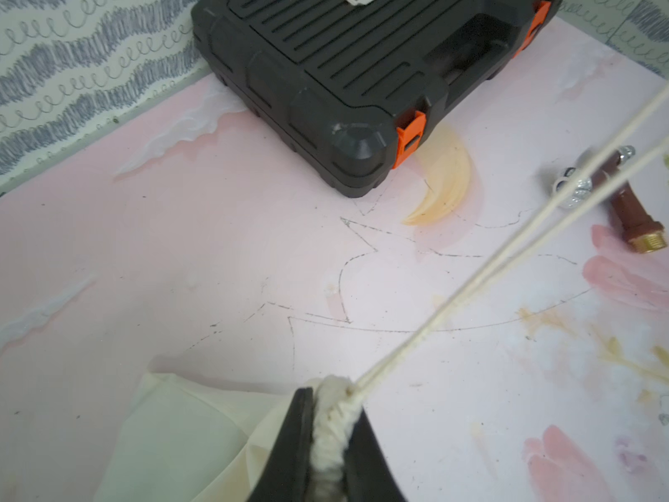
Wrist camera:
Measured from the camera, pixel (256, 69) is 27 cm away.
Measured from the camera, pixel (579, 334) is 26 cm away.
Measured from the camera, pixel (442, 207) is 31 cm away.
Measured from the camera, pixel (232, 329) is 26 cm away.
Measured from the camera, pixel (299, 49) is 27 cm away.
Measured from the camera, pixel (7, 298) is 26 cm away.
